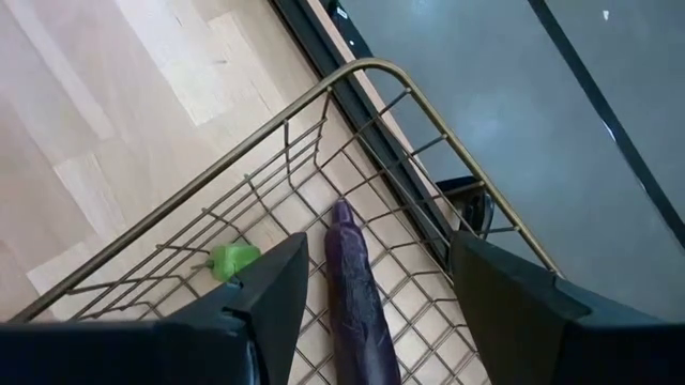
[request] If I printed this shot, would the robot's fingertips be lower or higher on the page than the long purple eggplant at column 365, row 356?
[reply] higher
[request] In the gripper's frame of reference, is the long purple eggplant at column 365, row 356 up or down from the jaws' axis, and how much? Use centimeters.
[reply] down: 12.6
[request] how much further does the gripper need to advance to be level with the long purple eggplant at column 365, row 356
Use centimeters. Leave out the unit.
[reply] 8.0
